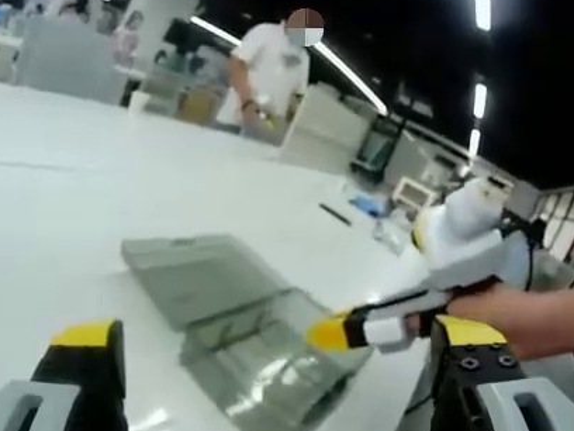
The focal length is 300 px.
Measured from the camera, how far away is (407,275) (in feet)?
2.277

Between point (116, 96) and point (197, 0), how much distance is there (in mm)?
4543

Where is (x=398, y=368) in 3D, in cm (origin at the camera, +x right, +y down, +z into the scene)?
(15.1, 20.7, 34.6)

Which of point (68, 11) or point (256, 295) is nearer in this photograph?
point (256, 295)

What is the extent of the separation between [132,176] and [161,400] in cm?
42.9

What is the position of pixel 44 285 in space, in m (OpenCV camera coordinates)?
(-0.225, 0.071, 0.207)

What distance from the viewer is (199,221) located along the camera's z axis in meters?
0.478

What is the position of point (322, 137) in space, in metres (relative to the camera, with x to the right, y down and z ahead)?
(0.180, -0.385, 1.447)

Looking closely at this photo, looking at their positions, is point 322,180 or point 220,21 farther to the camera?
point 220,21

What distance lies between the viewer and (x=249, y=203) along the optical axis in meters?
0.664

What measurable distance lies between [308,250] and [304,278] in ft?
0.368

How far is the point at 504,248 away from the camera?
0.610 feet

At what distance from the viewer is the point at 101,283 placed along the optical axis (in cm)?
25.7

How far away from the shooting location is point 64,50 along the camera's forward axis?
0.759 meters

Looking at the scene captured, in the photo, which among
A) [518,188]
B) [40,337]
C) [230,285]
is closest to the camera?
[40,337]

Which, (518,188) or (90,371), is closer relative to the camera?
(90,371)

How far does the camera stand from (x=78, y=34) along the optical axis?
0.783 meters

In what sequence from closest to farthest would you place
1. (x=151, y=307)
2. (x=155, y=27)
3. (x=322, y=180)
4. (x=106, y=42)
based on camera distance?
1. (x=151, y=307)
2. (x=106, y=42)
3. (x=322, y=180)
4. (x=155, y=27)

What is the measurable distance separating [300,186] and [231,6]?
4.844 m

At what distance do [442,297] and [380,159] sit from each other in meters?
2.033

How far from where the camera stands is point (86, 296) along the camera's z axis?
0.231 meters

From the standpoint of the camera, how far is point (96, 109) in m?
0.786

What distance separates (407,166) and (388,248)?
5502 millimetres
